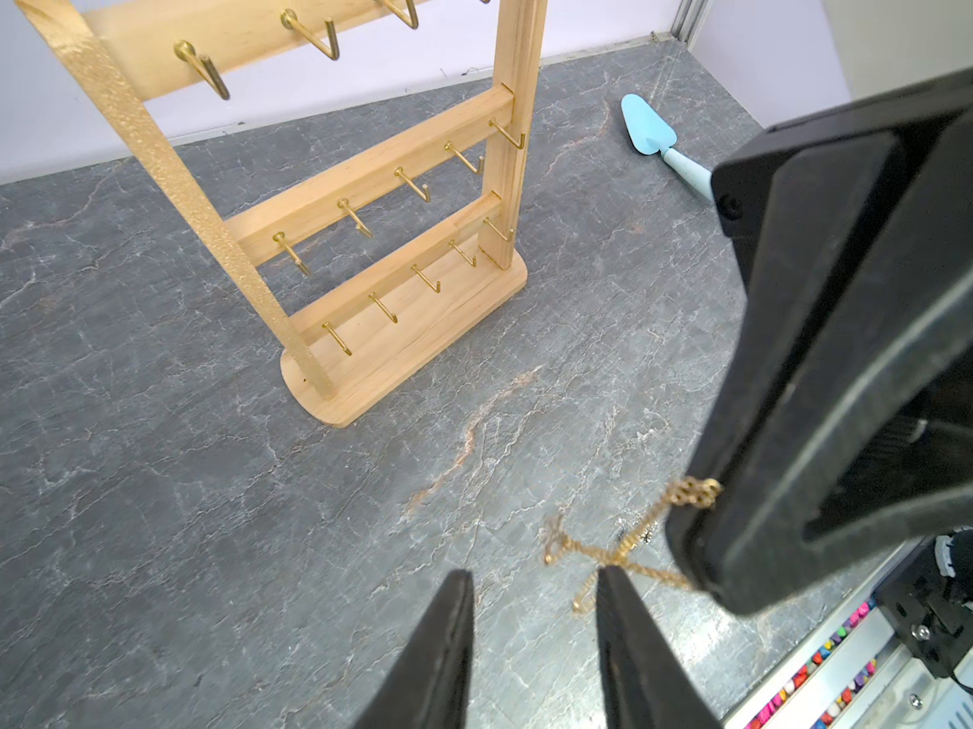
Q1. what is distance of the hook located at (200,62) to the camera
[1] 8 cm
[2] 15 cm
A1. 2

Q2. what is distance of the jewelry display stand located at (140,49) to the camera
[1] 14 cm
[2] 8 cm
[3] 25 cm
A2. 1

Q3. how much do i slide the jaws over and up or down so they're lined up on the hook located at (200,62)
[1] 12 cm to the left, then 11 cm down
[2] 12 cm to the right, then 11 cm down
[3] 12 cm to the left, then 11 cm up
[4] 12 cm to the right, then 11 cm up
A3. 3

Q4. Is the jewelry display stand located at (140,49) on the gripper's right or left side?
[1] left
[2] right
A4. 1

